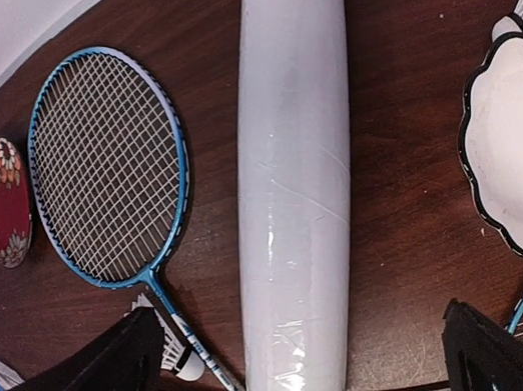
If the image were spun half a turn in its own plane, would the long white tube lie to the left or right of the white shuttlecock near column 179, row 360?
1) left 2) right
1
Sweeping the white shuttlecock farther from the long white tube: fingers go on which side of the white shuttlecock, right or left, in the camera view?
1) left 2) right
2
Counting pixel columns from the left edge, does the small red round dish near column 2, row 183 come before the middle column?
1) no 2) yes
2
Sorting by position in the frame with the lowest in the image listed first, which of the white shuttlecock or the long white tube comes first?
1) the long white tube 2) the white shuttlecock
2
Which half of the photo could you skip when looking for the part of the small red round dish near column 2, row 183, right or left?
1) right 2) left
1
